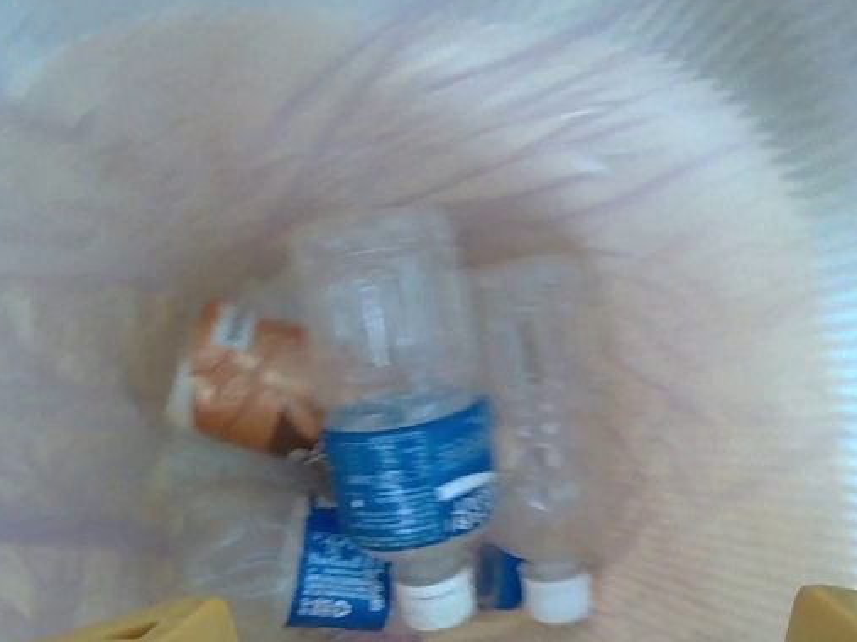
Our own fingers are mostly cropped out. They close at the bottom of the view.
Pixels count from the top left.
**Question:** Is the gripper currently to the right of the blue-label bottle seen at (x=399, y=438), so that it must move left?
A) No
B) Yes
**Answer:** B

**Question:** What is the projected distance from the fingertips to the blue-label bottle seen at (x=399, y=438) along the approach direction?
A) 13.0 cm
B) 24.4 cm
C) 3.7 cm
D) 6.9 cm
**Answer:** A

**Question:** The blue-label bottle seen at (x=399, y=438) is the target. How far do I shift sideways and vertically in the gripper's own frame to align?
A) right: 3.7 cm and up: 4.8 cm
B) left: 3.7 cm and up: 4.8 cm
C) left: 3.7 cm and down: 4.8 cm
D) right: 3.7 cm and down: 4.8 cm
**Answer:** C

